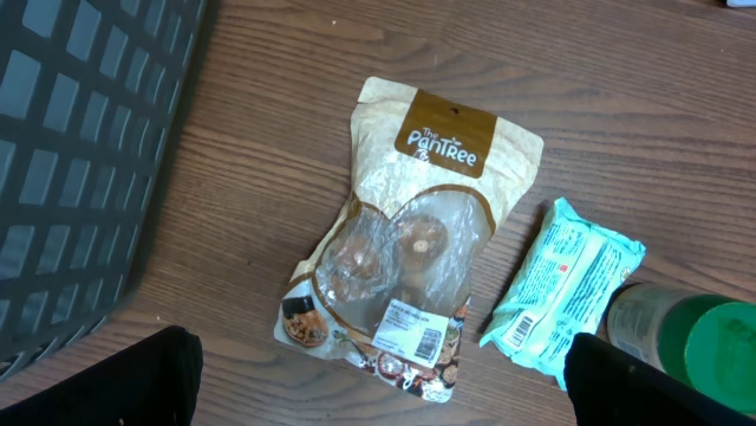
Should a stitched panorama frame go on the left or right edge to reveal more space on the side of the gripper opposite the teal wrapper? left
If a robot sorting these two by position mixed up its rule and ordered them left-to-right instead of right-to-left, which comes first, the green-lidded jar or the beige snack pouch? the beige snack pouch
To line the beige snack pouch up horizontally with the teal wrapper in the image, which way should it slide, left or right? right
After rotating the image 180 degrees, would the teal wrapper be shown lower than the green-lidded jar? yes
